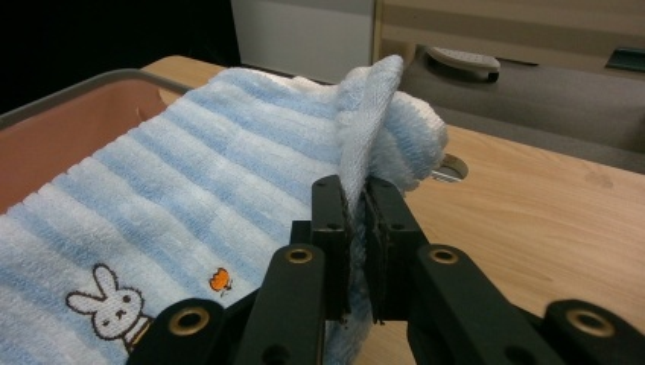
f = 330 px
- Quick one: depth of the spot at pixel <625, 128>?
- ~135.2 cm
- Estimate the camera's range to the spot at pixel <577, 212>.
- ~31.1 cm
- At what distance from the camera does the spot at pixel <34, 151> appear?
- ~33.9 cm
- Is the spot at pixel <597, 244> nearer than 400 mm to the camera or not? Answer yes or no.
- Yes
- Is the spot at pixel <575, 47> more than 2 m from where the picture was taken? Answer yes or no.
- No
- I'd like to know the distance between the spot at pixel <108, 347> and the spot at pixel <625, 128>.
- ~183.6 cm
